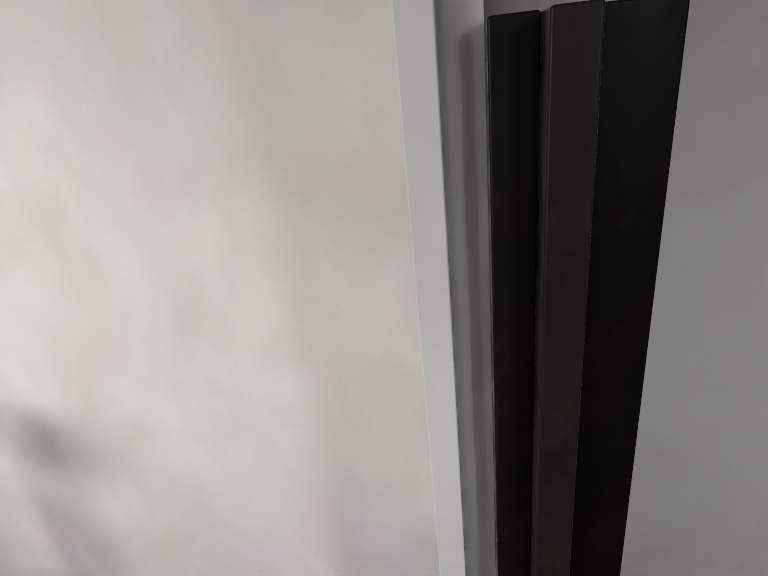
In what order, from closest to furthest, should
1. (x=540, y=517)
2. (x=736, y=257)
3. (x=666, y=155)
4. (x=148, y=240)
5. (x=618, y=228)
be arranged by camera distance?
(x=666, y=155)
(x=618, y=228)
(x=540, y=517)
(x=736, y=257)
(x=148, y=240)

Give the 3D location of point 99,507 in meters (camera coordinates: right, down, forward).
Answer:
(-0.759, 0.586, 1.372)

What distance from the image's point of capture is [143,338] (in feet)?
3.631

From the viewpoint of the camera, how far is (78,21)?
0.849 metres

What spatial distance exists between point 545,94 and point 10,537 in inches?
72.96

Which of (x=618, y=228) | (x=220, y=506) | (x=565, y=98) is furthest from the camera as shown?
(x=220, y=506)

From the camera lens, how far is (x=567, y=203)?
0.424 meters

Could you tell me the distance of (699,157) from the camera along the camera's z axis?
0.788 metres

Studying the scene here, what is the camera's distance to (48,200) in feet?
3.286

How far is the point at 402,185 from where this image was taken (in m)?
0.876

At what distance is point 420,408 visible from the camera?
3.495ft

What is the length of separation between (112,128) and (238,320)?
419mm

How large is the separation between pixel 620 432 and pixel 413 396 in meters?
0.538

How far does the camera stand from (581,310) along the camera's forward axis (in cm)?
46.1

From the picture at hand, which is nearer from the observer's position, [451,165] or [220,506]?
[451,165]

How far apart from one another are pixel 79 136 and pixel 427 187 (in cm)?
76.6

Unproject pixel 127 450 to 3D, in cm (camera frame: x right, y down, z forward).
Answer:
(-63.0, 39.9, 126.1)

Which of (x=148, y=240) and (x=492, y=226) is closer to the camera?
(x=492, y=226)

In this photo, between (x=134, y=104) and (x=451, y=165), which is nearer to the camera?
(x=451, y=165)

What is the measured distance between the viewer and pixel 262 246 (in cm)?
96.8

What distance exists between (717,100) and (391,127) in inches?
19.05

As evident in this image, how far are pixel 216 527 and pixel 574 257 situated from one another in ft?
4.096

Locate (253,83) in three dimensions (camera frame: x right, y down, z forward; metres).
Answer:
(-0.215, -0.336, 0.845)
